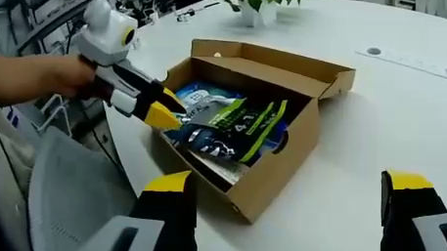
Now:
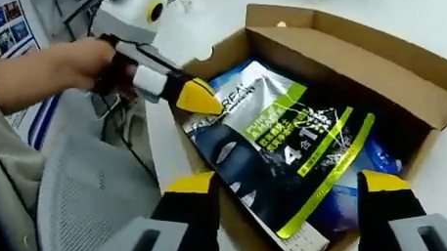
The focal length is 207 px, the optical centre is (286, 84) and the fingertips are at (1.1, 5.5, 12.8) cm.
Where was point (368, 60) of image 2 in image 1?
[280, 72]
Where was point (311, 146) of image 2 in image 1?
[246, 128]
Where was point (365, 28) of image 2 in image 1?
[279, 53]
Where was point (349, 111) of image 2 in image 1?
[271, 105]
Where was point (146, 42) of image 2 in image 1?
[121, 59]
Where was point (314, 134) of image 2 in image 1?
[248, 120]
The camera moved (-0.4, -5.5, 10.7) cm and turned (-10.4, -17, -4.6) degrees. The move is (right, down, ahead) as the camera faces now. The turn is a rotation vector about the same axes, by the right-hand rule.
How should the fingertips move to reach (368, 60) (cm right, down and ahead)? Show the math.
In image 1: (280, 72)
Lens distortion: too large to triangulate
Estimated depth: about 27.2 cm
Right of the camera: about 11.4 cm
Down from the camera: about -3.4 cm
From the fingertips = (right, down, depth) - fingertips = (11.4, -3.4, 27.2) - (1.1, 5.5, 12.8) = (10.3, -8.9, 14.4) cm
Would the fingertips close on that exact spot? no
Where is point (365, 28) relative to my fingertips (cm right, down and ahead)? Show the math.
In image 1: (279, 53)
Lens distortion: too large to triangulate
Estimated depth: about 31.2 cm
Right of the camera: about 12.8 cm
Down from the camera: about -9.1 cm
From the fingertips = (right, down, depth) - fingertips = (12.8, -9.1, 31.2) - (1.1, 5.5, 12.8) = (11.7, -14.6, 18.4) cm
Would the fingertips close on that exact spot? no
